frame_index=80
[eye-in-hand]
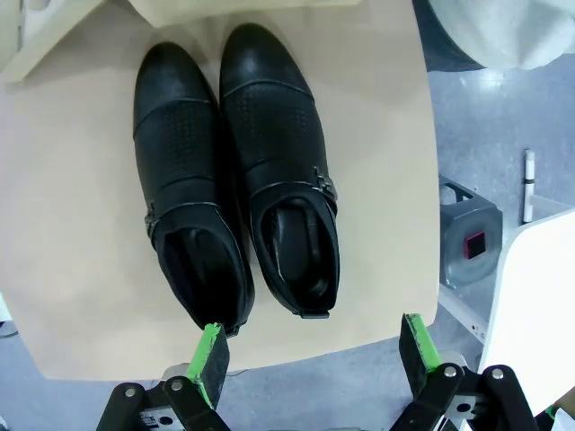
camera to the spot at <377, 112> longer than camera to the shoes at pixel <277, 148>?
yep
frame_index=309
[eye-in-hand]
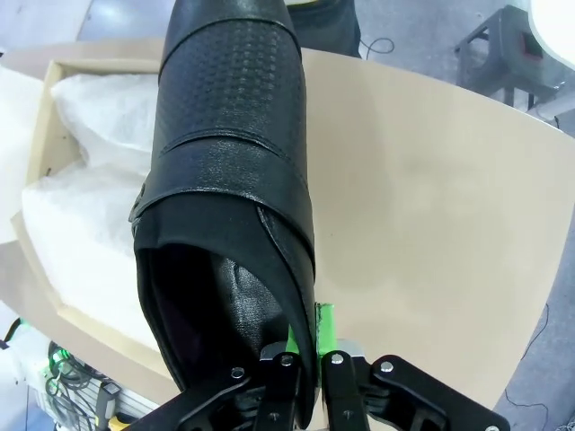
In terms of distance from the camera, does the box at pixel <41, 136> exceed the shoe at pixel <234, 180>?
yep
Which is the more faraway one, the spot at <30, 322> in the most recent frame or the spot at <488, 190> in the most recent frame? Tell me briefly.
The spot at <30, 322> in the most recent frame is more distant.
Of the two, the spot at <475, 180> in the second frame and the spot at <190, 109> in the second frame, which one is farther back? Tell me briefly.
The spot at <475, 180> in the second frame is deeper.
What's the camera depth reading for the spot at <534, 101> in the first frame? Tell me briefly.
I'd say 49.0 in.
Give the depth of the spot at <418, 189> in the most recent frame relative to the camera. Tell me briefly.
Roughly 14.6 in from the viewpoint.
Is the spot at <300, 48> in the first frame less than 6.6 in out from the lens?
nope
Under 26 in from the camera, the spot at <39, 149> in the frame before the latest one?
yep
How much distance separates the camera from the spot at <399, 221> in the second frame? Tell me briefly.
Depth: 14.9 in.
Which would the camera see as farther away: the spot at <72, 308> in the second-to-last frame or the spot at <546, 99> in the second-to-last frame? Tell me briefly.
The more distant is the spot at <546, 99> in the second-to-last frame.
